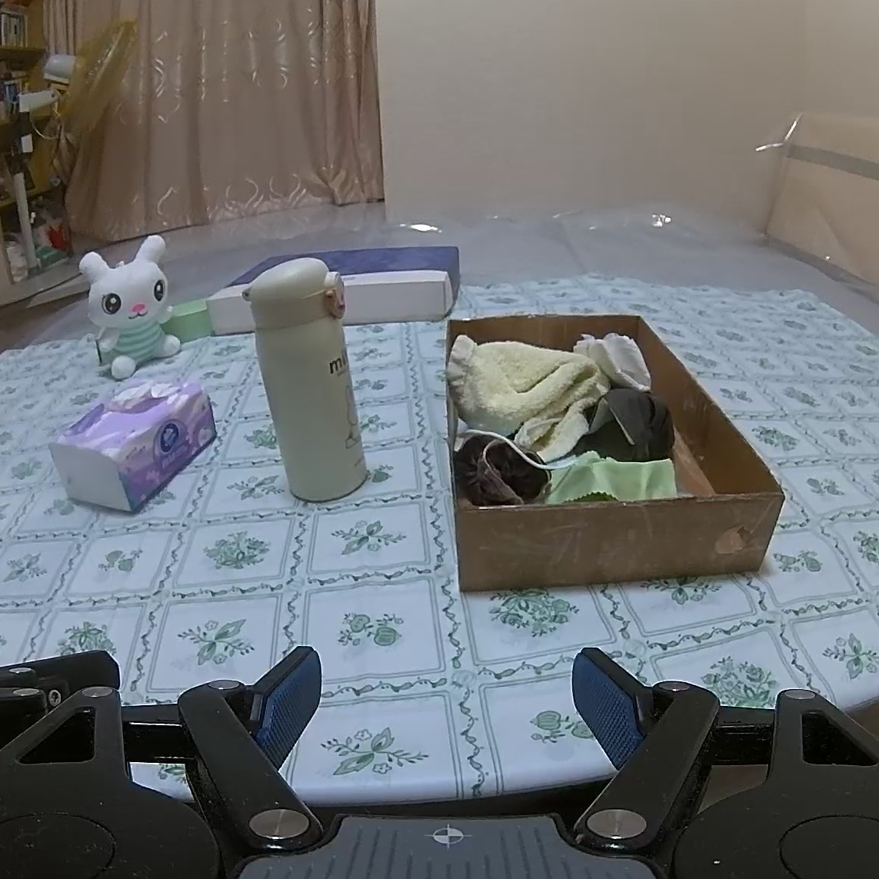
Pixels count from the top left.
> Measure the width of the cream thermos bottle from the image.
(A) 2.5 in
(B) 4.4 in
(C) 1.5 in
A
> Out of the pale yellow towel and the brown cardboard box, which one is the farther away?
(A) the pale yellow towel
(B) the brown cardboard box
A
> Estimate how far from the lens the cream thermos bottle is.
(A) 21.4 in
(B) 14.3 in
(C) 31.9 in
B
